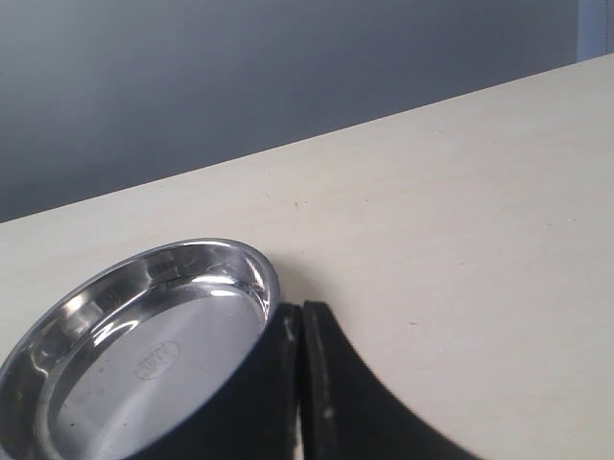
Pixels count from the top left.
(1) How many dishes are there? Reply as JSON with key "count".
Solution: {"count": 1}
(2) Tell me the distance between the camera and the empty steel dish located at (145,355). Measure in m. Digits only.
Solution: 0.359
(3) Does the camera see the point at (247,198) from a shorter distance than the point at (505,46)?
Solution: yes
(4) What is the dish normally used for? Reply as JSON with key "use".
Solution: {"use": "holding or serving food"}
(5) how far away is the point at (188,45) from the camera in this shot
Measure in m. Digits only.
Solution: 0.801
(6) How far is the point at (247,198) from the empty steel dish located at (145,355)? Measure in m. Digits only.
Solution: 0.222
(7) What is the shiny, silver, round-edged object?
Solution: a shallow metal dish
